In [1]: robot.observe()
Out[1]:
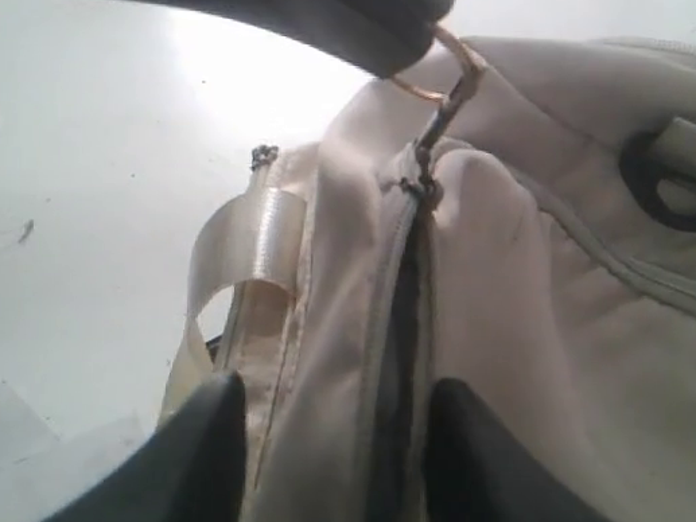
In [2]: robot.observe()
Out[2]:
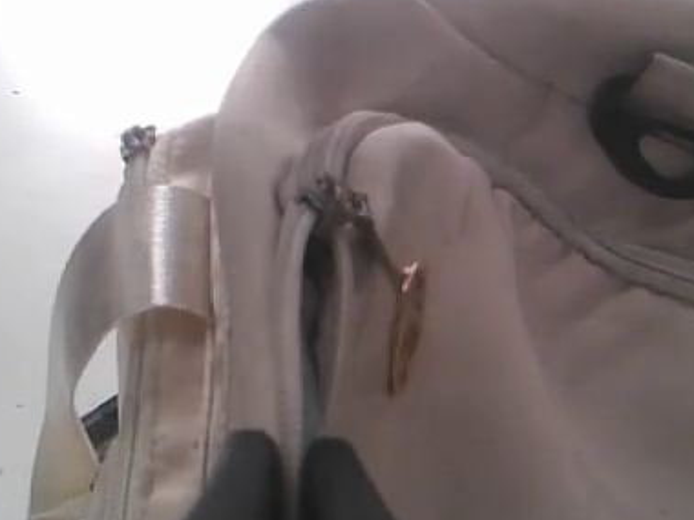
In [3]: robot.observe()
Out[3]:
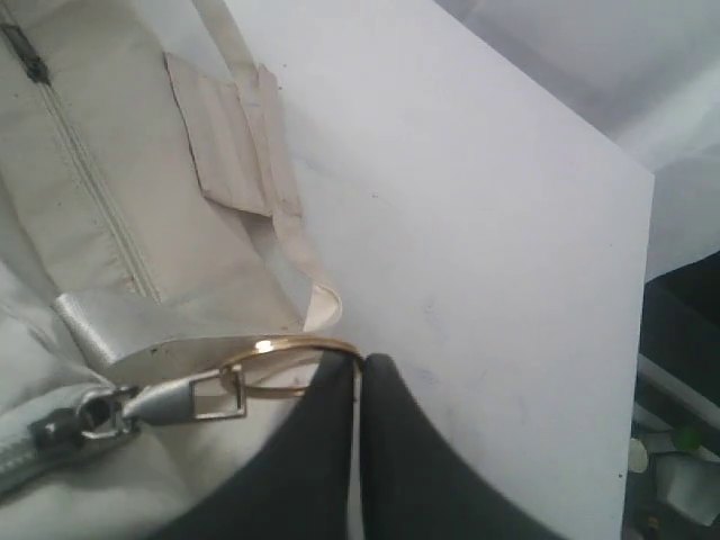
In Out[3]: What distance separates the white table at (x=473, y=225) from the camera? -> 17.4 inches
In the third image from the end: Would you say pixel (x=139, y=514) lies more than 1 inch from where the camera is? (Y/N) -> Y
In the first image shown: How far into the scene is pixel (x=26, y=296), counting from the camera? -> 13.8 inches
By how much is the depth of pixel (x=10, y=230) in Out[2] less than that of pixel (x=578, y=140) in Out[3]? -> 5.6 inches
